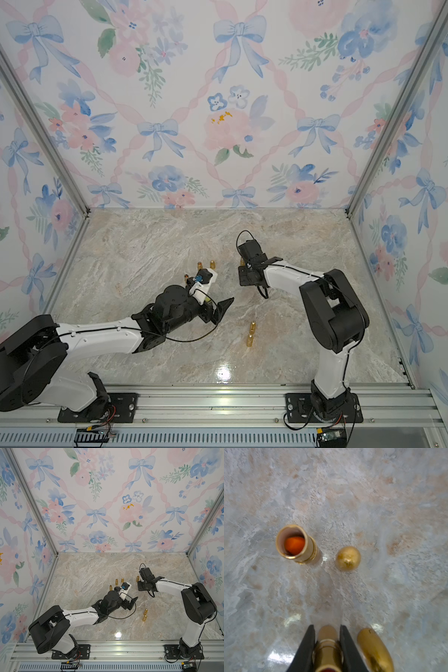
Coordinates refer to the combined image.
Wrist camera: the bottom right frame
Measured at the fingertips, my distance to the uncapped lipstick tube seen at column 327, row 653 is 0.022 m.
